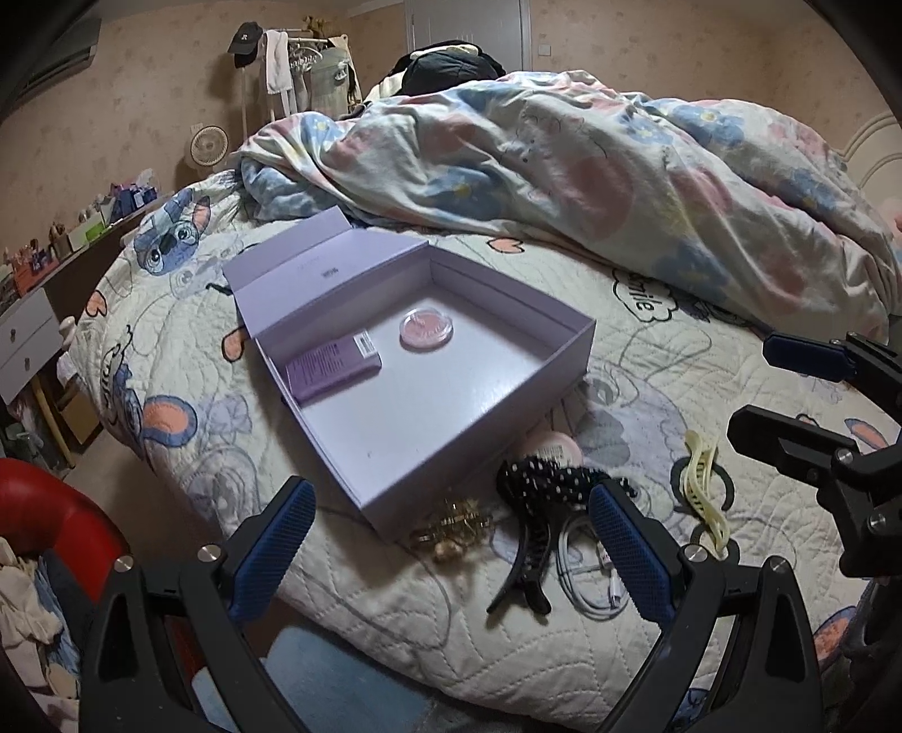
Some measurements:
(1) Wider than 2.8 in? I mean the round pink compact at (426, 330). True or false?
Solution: False.
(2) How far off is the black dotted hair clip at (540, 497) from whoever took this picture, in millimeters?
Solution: 202
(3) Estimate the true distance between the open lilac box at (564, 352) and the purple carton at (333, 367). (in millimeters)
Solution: 206
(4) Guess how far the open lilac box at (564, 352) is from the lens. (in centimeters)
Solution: 24.0
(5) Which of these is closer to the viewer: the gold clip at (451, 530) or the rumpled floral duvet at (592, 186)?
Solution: gold clip
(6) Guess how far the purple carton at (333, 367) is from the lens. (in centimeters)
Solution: 31.4
